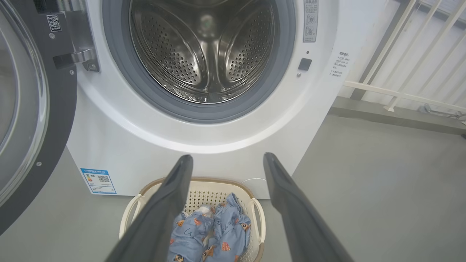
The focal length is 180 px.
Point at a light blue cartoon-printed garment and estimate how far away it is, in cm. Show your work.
Pixel: (228, 242)
Endpoints: (213, 225), (249, 236)
Span in the image = √((249 − 213)² + (236 − 225)²) = 38 px
True span ≈ 9.2 cm
Distance = focal length × true span / span in the image = 180 × 9.2 / 38 = 43.6 cm
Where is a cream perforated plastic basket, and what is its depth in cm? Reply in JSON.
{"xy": [211, 190], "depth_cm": 50.1}
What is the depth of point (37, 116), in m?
0.235
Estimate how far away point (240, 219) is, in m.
0.446
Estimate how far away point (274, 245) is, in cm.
50.4
